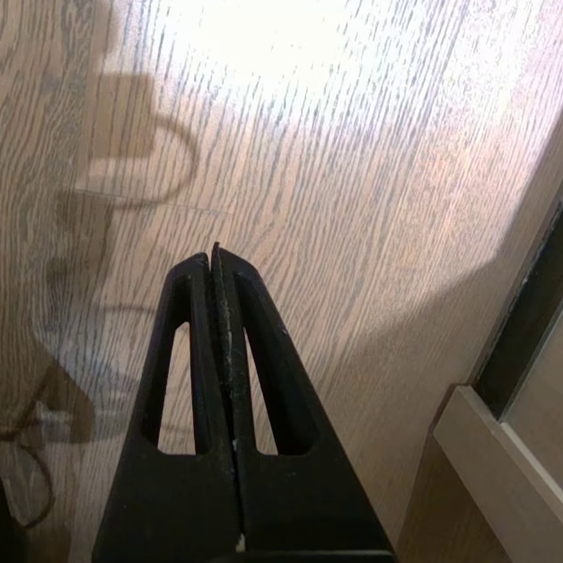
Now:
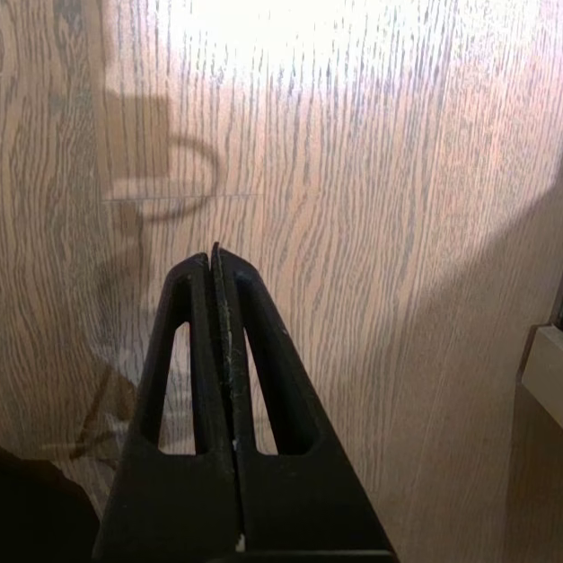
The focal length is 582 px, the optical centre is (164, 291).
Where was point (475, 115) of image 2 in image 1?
[439, 180]
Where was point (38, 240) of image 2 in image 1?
[2, 215]
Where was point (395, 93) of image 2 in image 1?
[372, 145]
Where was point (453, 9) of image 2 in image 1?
[438, 79]
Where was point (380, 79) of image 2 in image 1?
[361, 129]
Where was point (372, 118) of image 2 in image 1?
[347, 163]
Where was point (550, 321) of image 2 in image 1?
[468, 382]
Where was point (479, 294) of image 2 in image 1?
[410, 345]
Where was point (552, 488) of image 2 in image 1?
[440, 535]
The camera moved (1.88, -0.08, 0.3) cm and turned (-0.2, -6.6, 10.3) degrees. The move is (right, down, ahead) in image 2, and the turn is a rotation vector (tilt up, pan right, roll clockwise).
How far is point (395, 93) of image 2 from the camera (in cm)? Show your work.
In image 1: (372, 145)
Lens distortion: small
Corrected for the turn = (372, 145) rotated by (0.2, 6.6, -10.3) degrees = (419, 93)
Parallax in x = 419 - 395 = 24 px
Pixels from centre = 419 - 164 = 255 px
Depth = (focal length * move right - pixels from centre * move ahead) / parallax = (582 * 1.88 - 255 * 0.3) / 24 = (1094.16 - 76.5) / 24 = 1017.66 / 24 = 42.4 cm
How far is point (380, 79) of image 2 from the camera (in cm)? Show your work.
In image 1: (361, 129)
Lens distortion: small
Corrected for the turn = (361, 129) rotated by (0.2, 6.6, -10.3) degrees = (404, 79)
Parallax in x = 404 - 380 = 24 px
Pixels from centre = 404 - 164 = 240 px
Depth = (focal length * move right - pixels from centre * move ahead) / parallax = (582 * 1.88 - 240 * 0.3) / 24 = (1094.16 - 72) / 24 = 1022.16 / 24 = 42.6 cm
